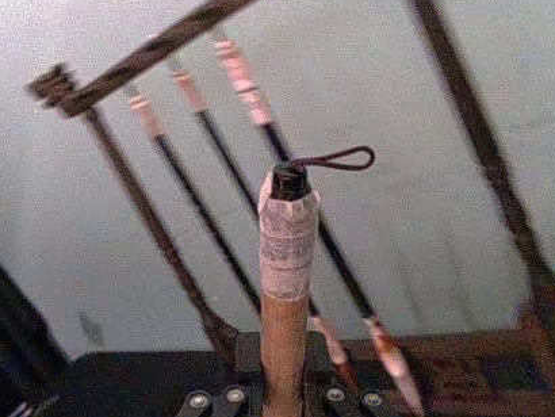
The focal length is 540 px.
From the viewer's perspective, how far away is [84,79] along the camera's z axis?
55.3cm

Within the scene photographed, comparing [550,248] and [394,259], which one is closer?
[550,248]

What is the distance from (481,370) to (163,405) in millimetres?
432

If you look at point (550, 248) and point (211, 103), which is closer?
point (550, 248)

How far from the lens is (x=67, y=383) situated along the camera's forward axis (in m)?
0.85

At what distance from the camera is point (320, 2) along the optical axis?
1.232 feet

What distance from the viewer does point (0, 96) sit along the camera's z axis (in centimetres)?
65.7

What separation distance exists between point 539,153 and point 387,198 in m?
0.12

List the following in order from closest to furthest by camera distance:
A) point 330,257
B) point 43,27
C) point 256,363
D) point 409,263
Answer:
point 256,363
point 330,257
point 409,263
point 43,27

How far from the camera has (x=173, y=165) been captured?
345 millimetres

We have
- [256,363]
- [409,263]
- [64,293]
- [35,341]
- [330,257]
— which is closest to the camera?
[256,363]

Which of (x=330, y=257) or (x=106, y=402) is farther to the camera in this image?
(x=106, y=402)

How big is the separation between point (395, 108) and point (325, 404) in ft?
0.95

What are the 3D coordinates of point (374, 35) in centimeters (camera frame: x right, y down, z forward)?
(6.8, -12.1, 37.0)

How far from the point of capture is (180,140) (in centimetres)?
52.7

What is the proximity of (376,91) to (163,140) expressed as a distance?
0.529ft

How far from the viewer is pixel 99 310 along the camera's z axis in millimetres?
822

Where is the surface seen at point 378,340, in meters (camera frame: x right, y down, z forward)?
(0.061, 0.080, 0.333)

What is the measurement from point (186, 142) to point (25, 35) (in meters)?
0.23

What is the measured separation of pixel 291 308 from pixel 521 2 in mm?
272

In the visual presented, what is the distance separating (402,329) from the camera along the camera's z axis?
1.673 ft

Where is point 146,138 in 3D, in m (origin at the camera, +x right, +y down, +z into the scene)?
(-0.138, -0.074, 0.553)

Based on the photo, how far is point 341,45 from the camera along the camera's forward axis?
1.265 feet
